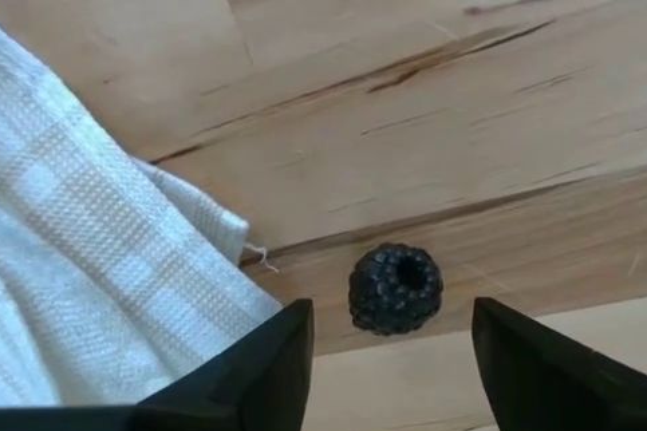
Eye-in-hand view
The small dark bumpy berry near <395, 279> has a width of 2 cm.
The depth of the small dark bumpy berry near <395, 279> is 10 cm.
